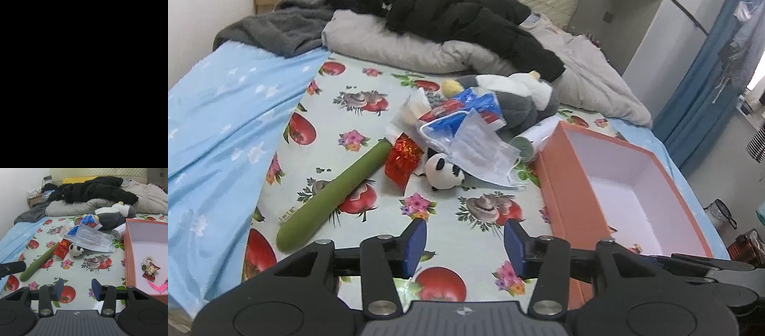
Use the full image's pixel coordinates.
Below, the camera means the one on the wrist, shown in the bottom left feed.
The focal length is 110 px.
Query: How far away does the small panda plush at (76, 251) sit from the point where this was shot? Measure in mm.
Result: Estimated at 435 millimeters.
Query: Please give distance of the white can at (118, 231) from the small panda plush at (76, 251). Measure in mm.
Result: Close to 219 millimeters.
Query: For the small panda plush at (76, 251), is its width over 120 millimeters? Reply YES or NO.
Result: NO
